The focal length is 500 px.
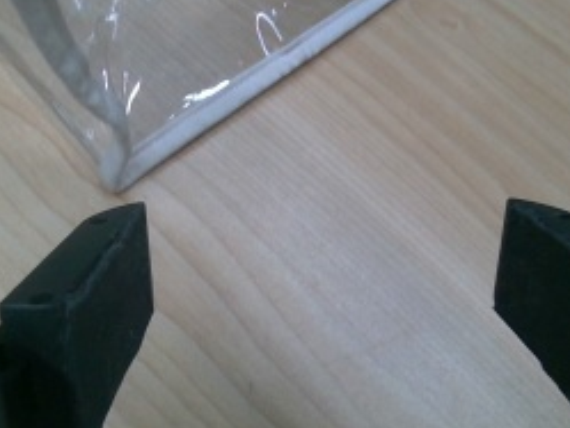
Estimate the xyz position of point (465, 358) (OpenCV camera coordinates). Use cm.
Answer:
(6.3, 5.0, 17.5)

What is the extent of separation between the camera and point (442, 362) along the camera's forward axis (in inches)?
6.81

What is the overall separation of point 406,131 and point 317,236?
6.7 centimetres

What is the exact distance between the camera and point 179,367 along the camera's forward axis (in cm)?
15.8

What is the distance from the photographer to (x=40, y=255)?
0.165 m

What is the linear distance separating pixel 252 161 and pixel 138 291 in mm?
112

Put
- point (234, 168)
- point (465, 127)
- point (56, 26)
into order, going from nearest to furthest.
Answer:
point (56, 26), point (234, 168), point (465, 127)

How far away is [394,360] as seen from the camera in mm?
170

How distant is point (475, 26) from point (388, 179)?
0.113 metres

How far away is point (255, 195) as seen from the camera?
189 mm

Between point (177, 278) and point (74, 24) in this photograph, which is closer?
point (177, 278)

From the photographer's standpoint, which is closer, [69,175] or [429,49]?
[69,175]

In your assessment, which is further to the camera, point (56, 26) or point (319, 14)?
point (319, 14)

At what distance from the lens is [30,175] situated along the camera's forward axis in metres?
0.177

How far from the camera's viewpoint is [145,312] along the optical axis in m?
0.094

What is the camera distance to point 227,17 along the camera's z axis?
0.226 meters

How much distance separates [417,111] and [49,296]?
7.42 inches

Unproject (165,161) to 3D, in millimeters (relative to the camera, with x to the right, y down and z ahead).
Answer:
(-45, -20, 188)

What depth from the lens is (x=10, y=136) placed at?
182mm

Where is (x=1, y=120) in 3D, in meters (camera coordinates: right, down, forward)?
(-0.107, -0.035, 0.184)

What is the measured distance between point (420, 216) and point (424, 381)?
6.2cm

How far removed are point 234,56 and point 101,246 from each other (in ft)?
0.513

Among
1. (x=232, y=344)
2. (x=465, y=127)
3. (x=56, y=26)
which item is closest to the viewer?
(x=56, y=26)
